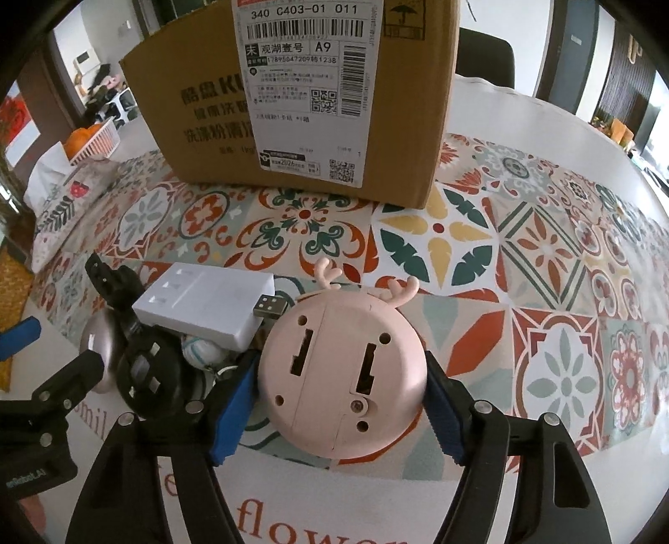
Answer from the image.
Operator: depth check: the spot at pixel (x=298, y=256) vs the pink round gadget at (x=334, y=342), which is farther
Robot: Farther: the spot at pixel (x=298, y=256)
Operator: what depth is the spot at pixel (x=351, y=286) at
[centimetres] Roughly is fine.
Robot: Somewhere near 15 cm.
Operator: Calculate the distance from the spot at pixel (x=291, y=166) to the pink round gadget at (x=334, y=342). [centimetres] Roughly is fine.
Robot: About 12 cm, straight-line.
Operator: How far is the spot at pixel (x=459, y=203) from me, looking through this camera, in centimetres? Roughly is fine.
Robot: Roughly 17 cm from the viewpoint.
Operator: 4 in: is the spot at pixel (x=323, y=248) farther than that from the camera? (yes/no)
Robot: yes
